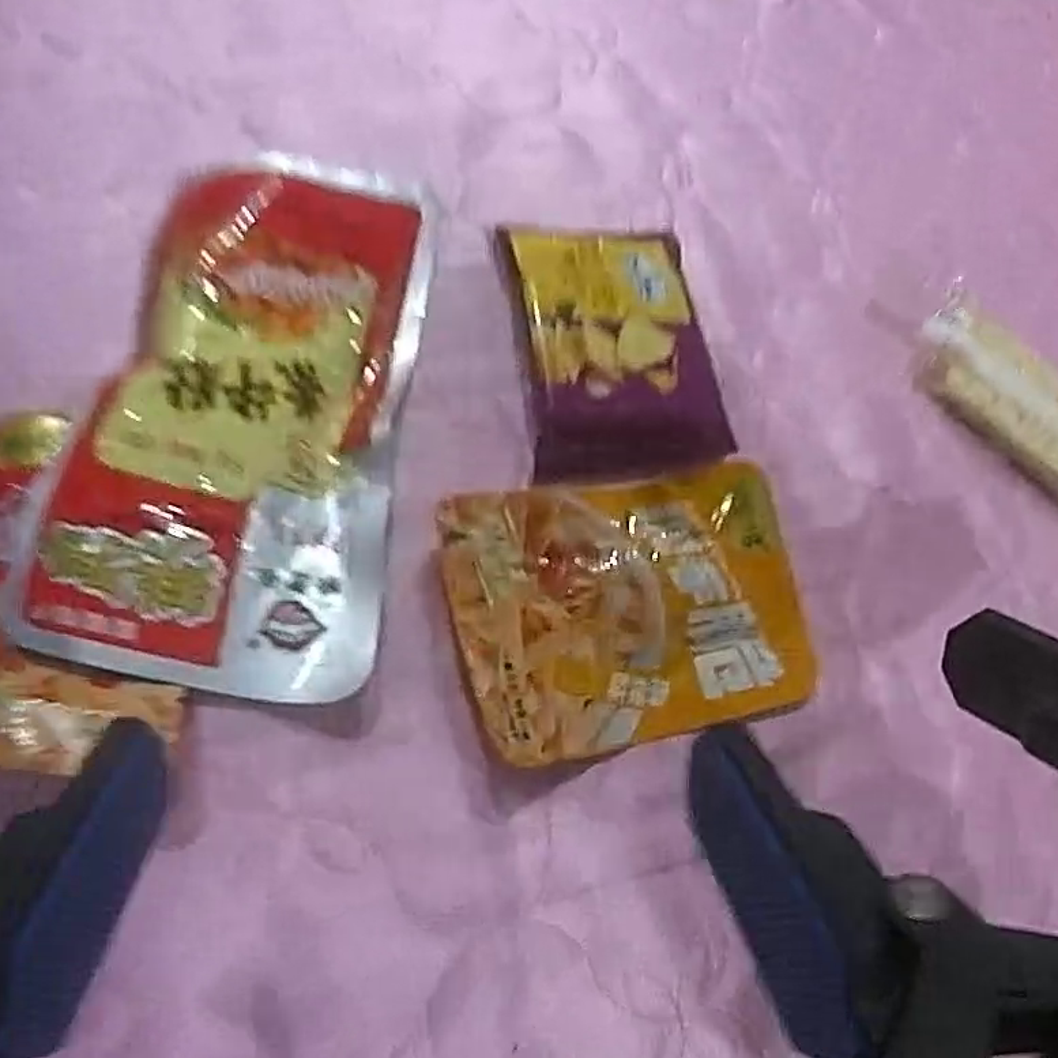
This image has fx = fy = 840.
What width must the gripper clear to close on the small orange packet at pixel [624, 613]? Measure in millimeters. I'd estimate 62 millimeters.
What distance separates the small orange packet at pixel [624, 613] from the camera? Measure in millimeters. About 191 millimeters from the camera.
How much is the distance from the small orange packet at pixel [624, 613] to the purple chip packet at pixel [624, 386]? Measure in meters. Around 0.057 meters.
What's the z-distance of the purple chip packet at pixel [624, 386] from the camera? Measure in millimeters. 205 millimeters or so.
